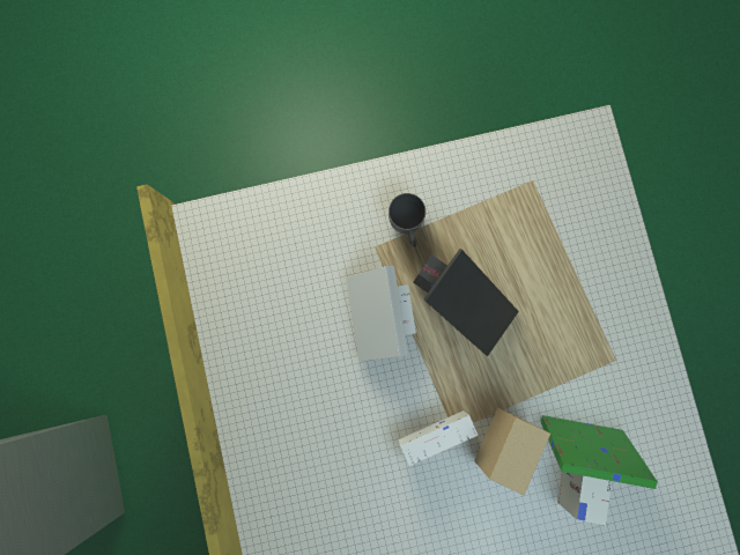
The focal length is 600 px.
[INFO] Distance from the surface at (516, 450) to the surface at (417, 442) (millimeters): 186mm
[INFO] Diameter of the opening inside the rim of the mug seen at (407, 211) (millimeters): 71mm
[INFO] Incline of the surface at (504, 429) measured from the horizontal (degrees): 89°
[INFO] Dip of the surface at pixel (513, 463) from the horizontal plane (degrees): 0°
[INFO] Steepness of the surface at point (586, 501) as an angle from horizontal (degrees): 1°
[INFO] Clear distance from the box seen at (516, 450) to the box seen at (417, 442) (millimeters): 29mm
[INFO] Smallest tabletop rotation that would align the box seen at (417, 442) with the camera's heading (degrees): 69°
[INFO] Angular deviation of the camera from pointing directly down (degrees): 6°
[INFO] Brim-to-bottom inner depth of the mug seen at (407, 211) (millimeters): 64mm
